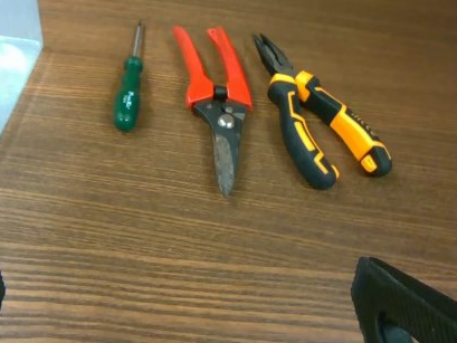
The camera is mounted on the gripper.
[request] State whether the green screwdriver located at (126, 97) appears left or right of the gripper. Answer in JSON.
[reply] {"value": "left"}
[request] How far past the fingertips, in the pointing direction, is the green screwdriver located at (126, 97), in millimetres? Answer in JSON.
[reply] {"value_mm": 180}
